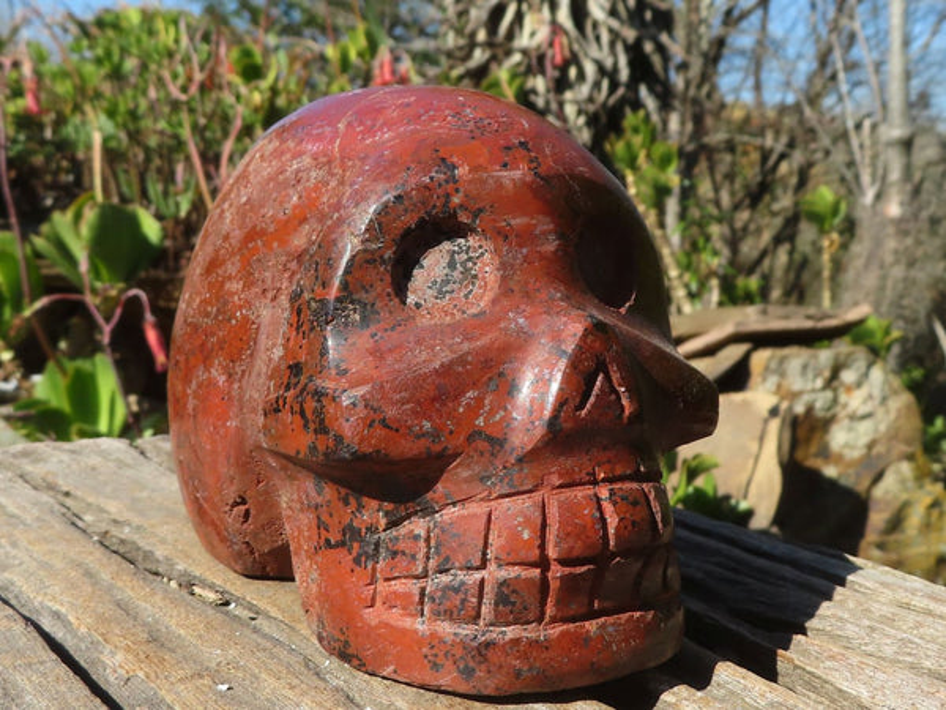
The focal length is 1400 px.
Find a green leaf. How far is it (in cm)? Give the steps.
Location: (76, 401)
Edge pixels: (14, 407), (120, 392)
Apparent size = √((120 - 14)² + (407 - 392)²) = 107 px
Actual size ≈ 4.4 cm
Distance from the camera = focal length · actual size / apparent size = 1400 · 4.4 / 107 = 57.6 cm
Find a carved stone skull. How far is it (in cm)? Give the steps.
Location: (440, 395)
Edge pixels: (322, 101), (554, 688)
Apparent size = √((554 - 322)² + (688 - 101)²) = 631 px
Actual size ≈ 12.8 cm
Distance from the camera = focal length · actual size / apparent size = 1400 · 12.8 / 631 = 28.4 cm
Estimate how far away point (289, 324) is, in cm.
29.1
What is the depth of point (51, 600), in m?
0.326
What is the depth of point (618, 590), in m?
0.283
